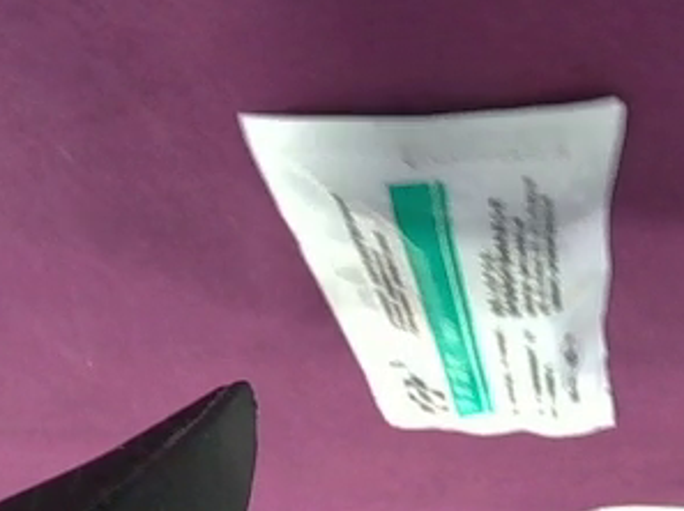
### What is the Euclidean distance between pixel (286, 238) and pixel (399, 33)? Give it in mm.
45 mm

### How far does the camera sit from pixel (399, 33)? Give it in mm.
108 mm

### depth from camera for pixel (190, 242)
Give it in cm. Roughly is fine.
15 cm

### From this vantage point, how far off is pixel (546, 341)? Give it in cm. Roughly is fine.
16 cm

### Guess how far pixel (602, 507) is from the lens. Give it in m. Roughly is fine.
0.22 m

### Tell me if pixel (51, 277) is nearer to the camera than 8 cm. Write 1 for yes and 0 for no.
0

